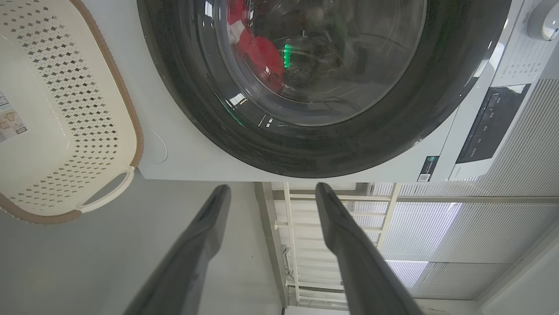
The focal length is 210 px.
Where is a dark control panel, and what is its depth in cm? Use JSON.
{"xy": [493, 124], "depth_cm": 34.8}
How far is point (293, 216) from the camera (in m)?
1.775
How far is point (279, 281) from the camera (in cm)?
208.9
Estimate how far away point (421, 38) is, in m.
0.298
